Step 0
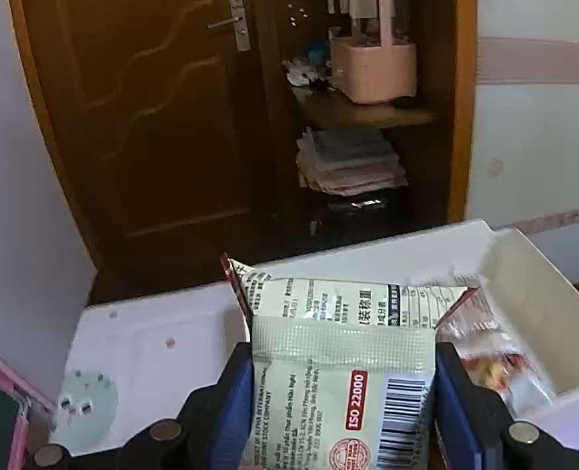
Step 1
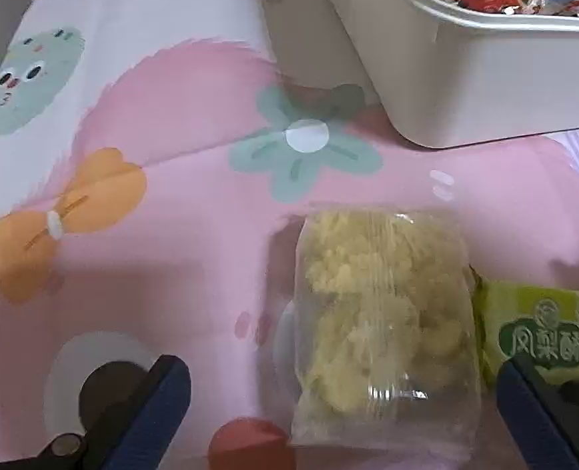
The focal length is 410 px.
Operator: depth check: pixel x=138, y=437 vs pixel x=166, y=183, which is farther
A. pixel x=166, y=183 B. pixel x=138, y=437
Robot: A
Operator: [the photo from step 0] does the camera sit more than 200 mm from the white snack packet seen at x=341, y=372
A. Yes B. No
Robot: B
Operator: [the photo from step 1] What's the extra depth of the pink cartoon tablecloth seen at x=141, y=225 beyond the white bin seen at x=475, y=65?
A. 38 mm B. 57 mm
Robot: B
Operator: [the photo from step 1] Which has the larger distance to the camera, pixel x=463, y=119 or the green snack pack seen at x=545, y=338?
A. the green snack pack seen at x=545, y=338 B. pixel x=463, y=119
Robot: B
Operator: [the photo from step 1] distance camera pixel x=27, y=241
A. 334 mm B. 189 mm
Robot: B
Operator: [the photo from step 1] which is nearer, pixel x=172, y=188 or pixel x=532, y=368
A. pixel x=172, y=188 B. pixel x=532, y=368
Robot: B
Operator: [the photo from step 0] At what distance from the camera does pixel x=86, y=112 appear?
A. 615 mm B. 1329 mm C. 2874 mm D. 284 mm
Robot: B
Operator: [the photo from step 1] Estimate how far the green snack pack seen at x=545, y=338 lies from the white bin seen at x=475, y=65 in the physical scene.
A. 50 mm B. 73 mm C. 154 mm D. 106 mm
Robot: D
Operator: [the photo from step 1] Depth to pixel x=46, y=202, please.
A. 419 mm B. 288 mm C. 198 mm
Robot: C
